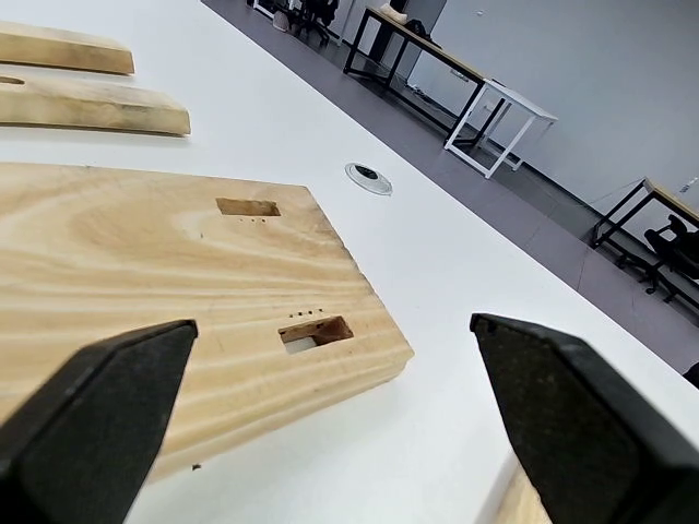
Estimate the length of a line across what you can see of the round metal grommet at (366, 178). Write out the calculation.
Real size ≈ 6.3 cm
Edge pixels: (345, 167), (392, 191)
Size in pixels = sqrt((392 - 345)^2 + (191 - 167)^2) = 53 px
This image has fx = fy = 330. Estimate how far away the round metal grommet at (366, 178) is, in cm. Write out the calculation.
Distance from the camera = focal length * real size / size in pixels = 330 * 6.3 / 53 = 39.2 cm
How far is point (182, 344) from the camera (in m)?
0.088
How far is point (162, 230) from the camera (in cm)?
17.6
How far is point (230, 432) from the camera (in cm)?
13.4
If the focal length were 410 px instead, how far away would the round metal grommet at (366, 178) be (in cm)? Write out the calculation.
Distance from the camera = focal length * real size / size in pixels = 410 * 6.3 / 53 = 48.7 cm
